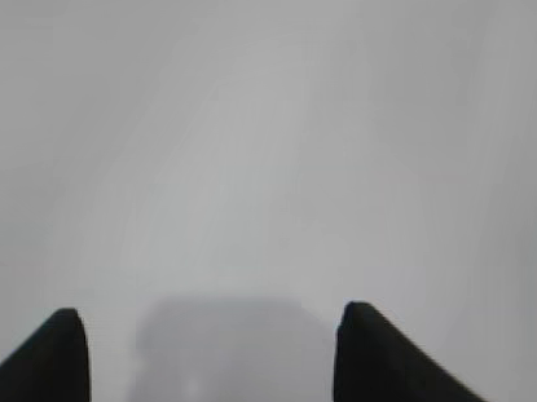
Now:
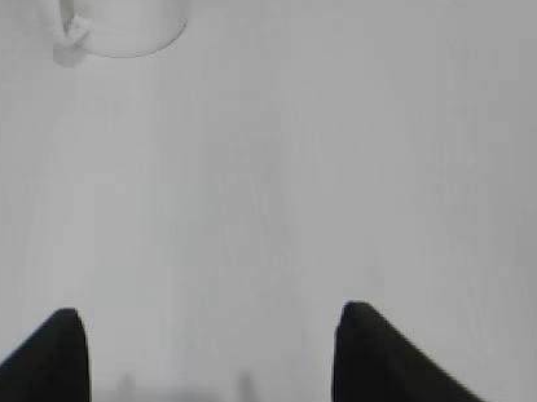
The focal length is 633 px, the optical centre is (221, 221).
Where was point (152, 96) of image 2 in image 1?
[370, 35]
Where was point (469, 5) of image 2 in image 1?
out of view
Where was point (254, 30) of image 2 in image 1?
out of view
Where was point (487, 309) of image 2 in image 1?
out of view
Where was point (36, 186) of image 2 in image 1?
[229, 99]
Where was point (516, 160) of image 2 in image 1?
out of view
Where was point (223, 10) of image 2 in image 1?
out of view
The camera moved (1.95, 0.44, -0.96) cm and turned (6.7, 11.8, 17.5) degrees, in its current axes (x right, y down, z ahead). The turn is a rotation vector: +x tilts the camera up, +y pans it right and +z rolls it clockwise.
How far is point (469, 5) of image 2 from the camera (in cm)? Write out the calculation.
Match in image 1: out of view, so can't triangulate
Estimated depth ≈ 38.8 cm
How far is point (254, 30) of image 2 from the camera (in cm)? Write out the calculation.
Match in image 1: out of view, so can't triangulate
Estimated depth ≈ 37.6 cm
